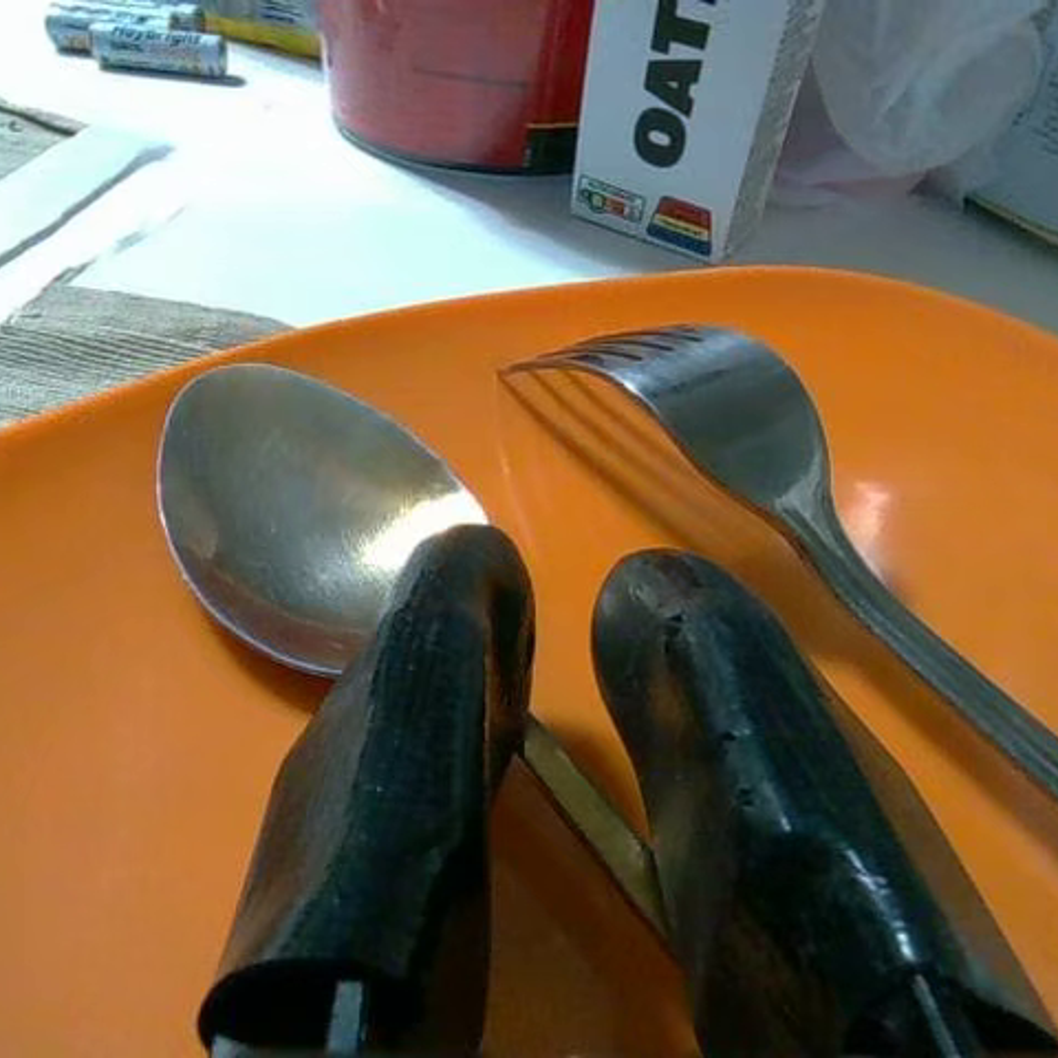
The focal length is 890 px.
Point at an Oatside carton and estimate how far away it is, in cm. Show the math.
Pixel: (691, 78)
Opposite edges: (582, 100), (784, 134)
Size in the image = √((784 − 582)² + (134 − 100)²) = 205 px
Actual size ≈ 4.9 cm
Depth = focal length × actual size ÷ size in the image = 890 × 4.9 ÷ 205 = 21.3 cm
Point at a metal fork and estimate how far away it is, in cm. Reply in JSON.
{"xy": [730, 402], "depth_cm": 13.8}
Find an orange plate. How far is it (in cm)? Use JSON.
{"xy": [14, 915], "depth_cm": 8.8}
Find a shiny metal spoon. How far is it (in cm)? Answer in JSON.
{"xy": [298, 497], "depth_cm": 12.9}
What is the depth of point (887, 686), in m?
0.118
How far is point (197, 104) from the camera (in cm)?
28.5
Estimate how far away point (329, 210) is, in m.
0.230
